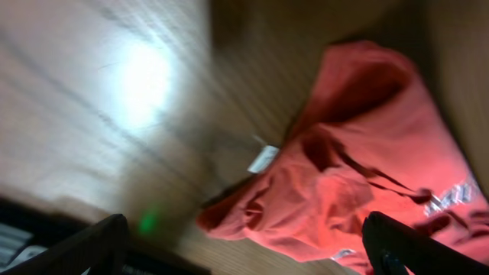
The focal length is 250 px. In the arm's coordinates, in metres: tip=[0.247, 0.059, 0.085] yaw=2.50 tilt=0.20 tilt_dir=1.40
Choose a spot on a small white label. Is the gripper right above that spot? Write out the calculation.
Small white label: pixel (263, 159)
Going straight down, the gripper lands at: (232, 101)
Error right in the image: about 0.025 m
Error up in the image: about -0.056 m
Image right, in the arm's axes = (cos(yaw), sin(yaw)) = (cos(2.50), sin(2.50)) = (-0.801, 0.598)
Image up, in the arm's axes = (-sin(yaw), cos(yaw)) = (-0.598, -0.801)
Move = error right * image right + error up * image up = 0.025 * (-0.801, 0.598) + (-0.056) * (-0.598, -0.801) = (0.013, 0.060) m
New position = tip + move = (0.247, 0.059) + (0.013, 0.060) = (0.260, 0.119) m
Distance to move = sqrt(0.013^2 + 0.060^2) = 0.061 m
Lined up (within 0.02 m)? 0.061 >= 0.02, so no
